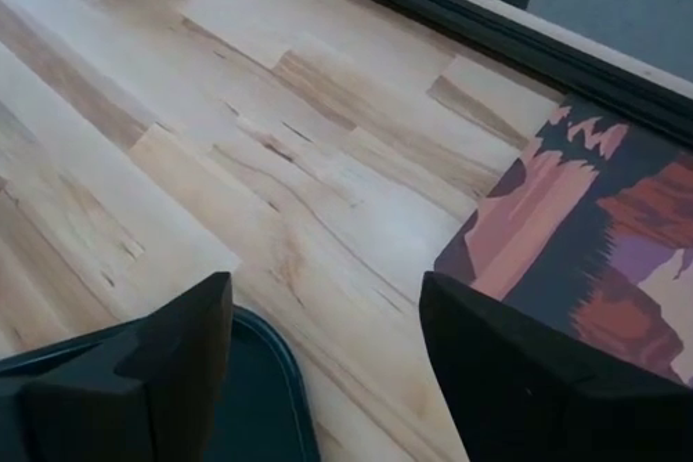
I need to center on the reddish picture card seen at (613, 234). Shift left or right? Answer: Right
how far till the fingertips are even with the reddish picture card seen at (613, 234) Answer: 0.152 m
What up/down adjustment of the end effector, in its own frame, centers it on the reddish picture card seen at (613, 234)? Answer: Down 0.048 m
